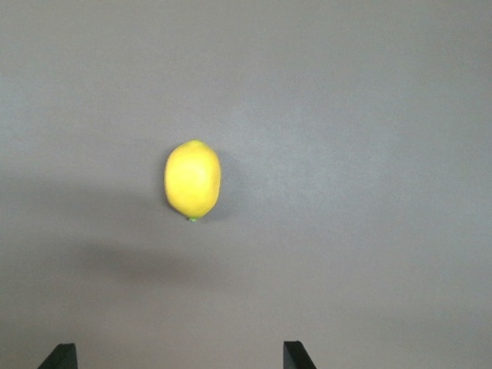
If I want the fingers aimed exactly at the lemon, how do I shift them without going forward?
Answer:
Shift it 1 mm to the right and 91 mm up.
How far ahead along the tool axis is the lemon from the TCP?
Answer:
217 mm ahead.
